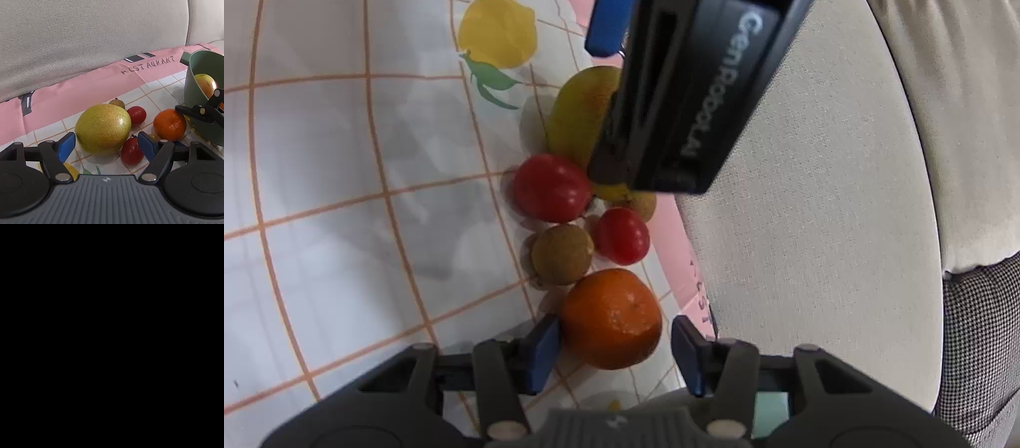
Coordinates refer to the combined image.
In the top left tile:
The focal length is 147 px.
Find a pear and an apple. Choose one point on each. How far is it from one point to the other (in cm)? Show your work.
Pear: at (103, 128), depth ~ 15.0 cm
Apple: at (205, 85), depth ~ 19.0 cm
Difference across the image ~ 16.5 cm
Depth difference = 19.0 - 15.0 = 4.0 cm
Total distance = sqrt(difference across the image**2 + depth difference**2) = sqrt(16.5**2 + 4.0**2) = 17.0 cm
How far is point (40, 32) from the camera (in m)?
0.231
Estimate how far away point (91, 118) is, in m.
0.155
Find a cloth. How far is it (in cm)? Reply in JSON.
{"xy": [7, 125], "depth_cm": 20.7}
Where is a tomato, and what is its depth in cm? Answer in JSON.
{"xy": [136, 114], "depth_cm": 19.7}
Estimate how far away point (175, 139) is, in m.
0.173
